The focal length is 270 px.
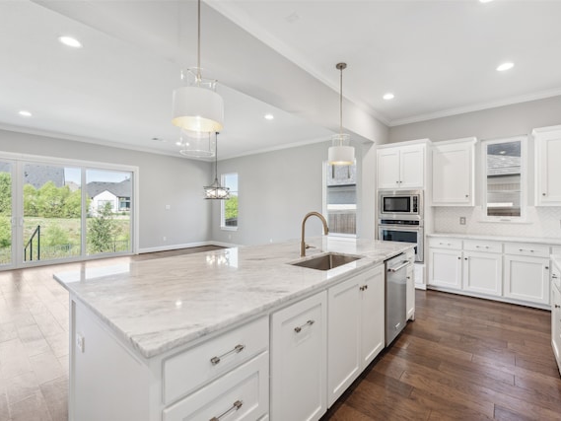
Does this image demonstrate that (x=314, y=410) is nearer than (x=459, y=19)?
Yes

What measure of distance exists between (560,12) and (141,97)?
4.72 meters

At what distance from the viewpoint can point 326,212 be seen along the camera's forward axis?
6.22 m

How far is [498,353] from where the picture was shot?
237 centimetres

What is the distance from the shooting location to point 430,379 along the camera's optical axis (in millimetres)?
2037

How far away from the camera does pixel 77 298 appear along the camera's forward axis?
4.42 ft

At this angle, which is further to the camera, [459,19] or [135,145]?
[135,145]

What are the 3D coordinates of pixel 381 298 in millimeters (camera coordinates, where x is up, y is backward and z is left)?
(-748, -2272, -862)

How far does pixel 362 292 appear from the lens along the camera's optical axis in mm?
1973

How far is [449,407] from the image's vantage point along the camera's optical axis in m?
1.75

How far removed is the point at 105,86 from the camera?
3.66 metres

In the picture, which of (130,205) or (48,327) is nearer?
(48,327)

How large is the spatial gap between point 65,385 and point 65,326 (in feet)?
3.88

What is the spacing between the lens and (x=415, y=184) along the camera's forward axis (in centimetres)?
419

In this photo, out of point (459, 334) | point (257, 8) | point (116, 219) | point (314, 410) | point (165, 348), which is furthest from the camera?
point (116, 219)

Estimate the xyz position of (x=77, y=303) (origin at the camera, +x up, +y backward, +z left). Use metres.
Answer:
(-0.47, -1.41, 1.03)

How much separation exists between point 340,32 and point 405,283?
253cm

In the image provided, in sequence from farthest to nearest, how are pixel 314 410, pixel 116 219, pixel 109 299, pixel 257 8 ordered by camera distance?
1. pixel 116 219
2. pixel 257 8
3. pixel 314 410
4. pixel 109 299

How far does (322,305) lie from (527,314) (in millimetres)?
3328

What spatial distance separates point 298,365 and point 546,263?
12.2ft

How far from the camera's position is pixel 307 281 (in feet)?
4.97

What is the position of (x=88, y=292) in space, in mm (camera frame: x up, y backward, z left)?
(-388, -1314, 907)

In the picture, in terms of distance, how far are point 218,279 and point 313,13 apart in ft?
7.38
